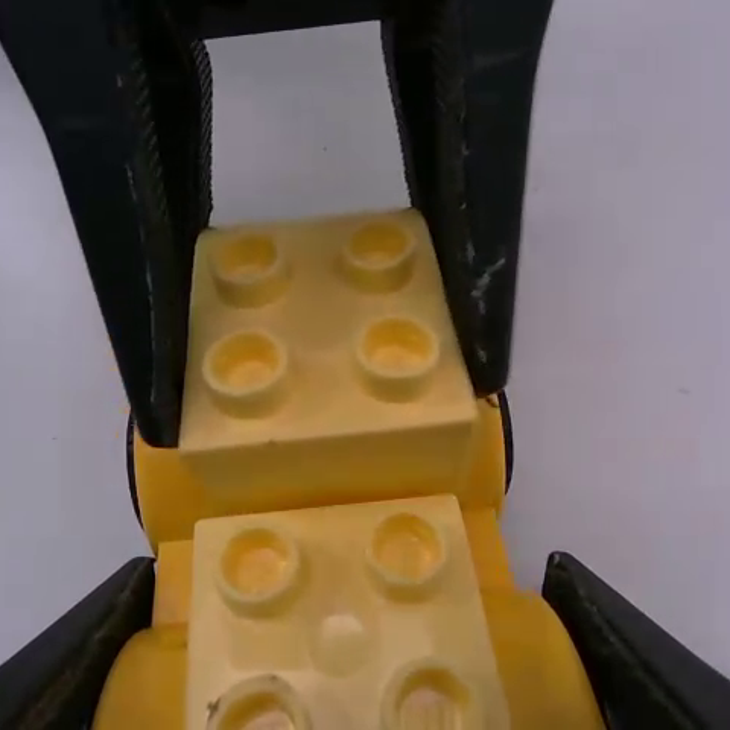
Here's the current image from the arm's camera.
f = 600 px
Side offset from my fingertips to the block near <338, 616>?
Left: 0.2 cm
